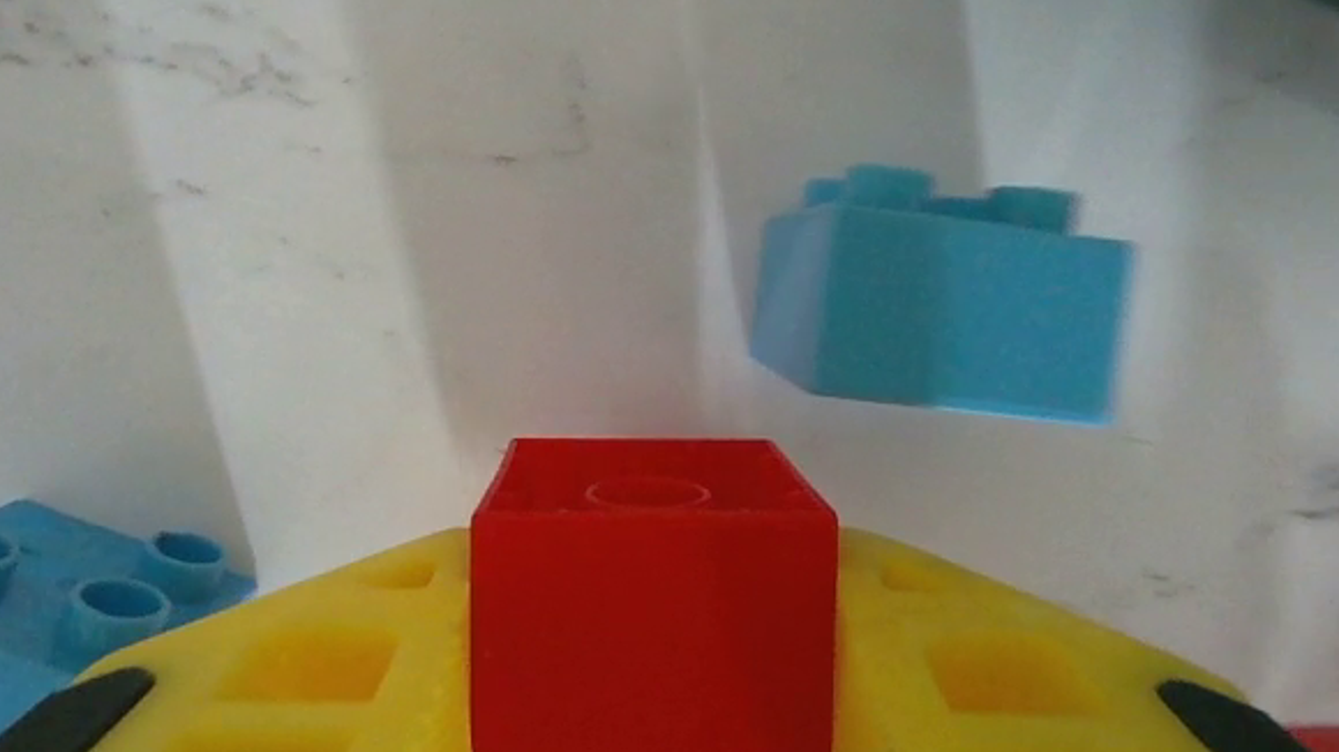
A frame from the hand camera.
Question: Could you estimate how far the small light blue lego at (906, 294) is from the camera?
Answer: 88 millimeters

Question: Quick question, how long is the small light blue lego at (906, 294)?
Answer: 40 millimeters

